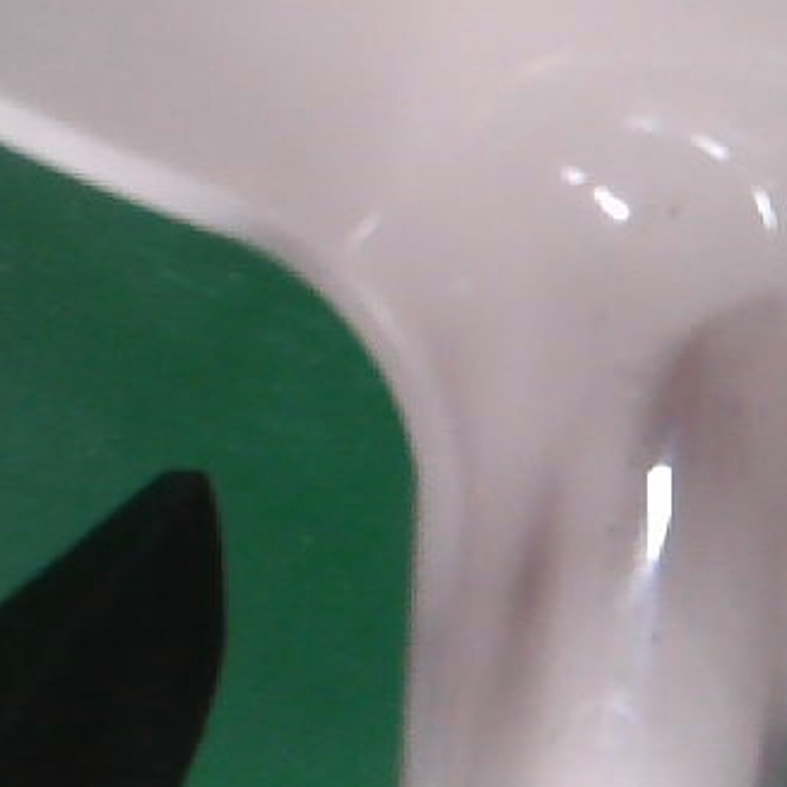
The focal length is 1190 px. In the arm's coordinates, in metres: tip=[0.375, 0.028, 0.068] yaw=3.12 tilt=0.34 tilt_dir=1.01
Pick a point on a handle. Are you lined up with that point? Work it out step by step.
Handle: pixel (614, 638)
Spot straight below the gripper: (541, 542)
Gap right in the image ~ 0.008 m
Gap up in the image ~ 0.001 m
Image right, in the arm's axes = (cos(yaw), sin(yaw)) = (cos(3.12), sin(3.12)) = (-1.000, 0.022)
Image up, in the arm's axes = (-sin(yaw), cos(yaw)) = (-0.022, -1.000)
Move = gap right * image right + gap up * image up = 0.008 * (-1.000, 0.022) + 0.001 * (-0.022, -1.000) = (-0.008, -0.001) m
Goal = tip + move = (0.375, 0.028) + (-0.008, -0.001) = (0.367, 0.027) m
Distance to move = sqrt((-0.008)**2 + (-0.001)**2) = 0.008 m
Lined up (within 0.02 m)? 0.008 < 0.02, so yes
